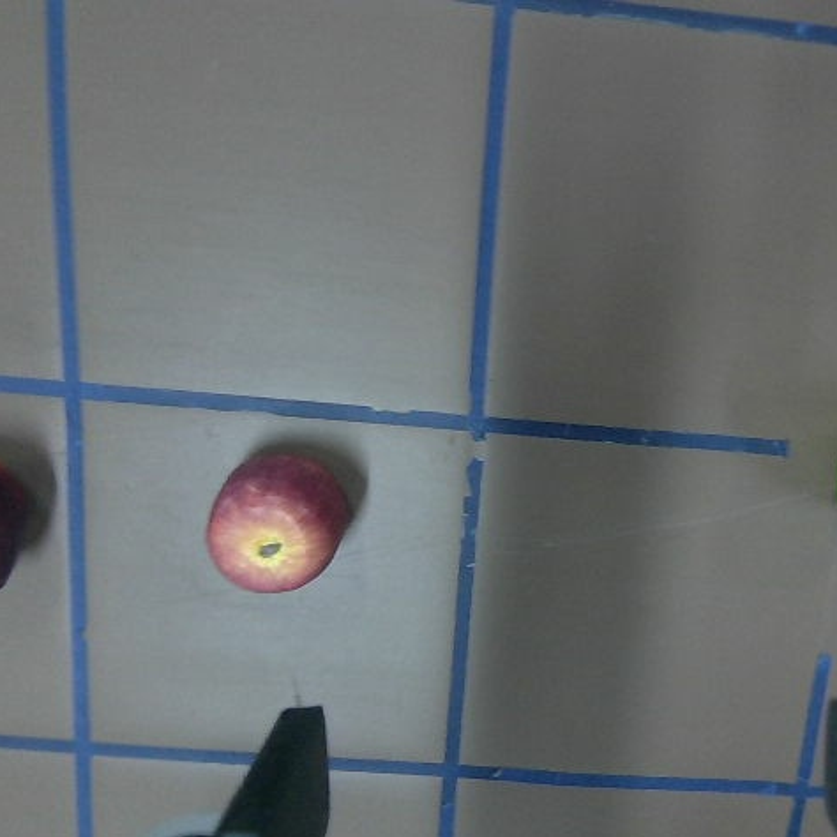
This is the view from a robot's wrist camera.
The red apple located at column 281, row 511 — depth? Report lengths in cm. That's 44.1 centimetres.
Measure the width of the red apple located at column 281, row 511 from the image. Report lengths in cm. Around 7.0 centimetres across.
